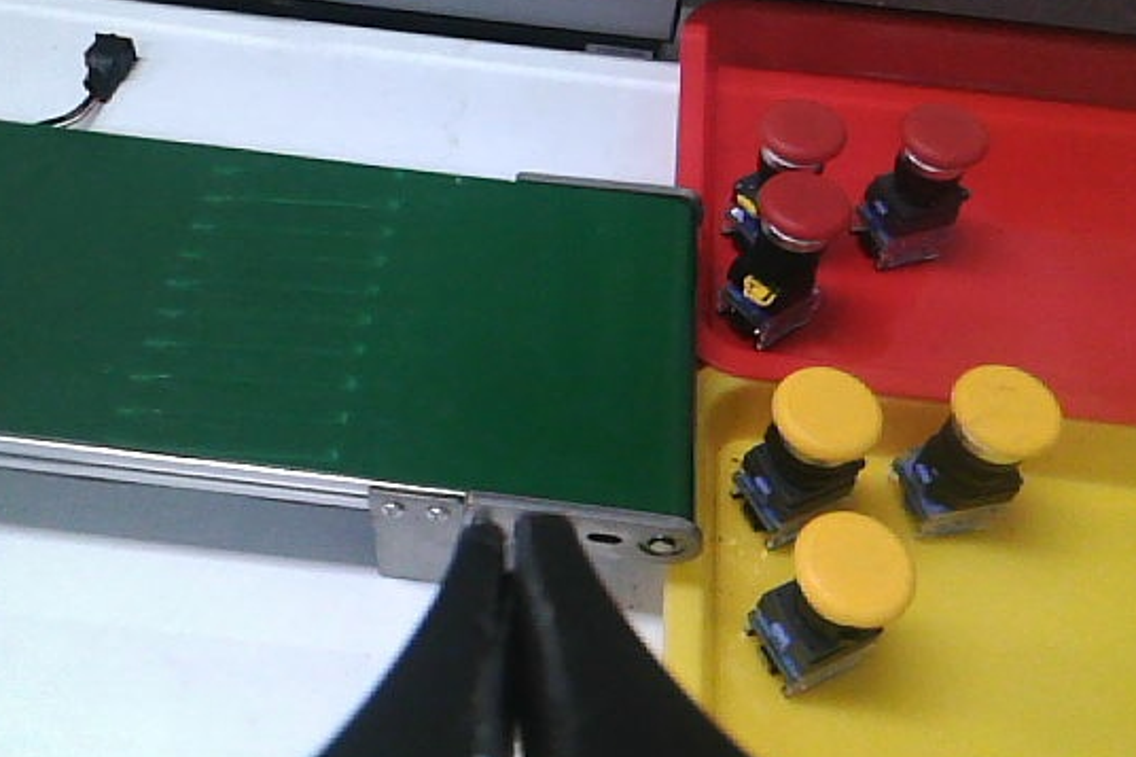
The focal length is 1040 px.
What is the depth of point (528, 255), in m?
0.417
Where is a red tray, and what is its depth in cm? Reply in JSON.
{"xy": [1062, 278], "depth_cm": 50.6}
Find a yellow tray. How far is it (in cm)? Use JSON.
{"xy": [1016, 713], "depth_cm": 37.9}
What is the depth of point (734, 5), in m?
0.567
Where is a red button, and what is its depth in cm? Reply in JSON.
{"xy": [800, 130], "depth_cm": 45.2}
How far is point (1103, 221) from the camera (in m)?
0.531
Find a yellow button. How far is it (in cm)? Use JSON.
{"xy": [857, 573], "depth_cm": 33.0}
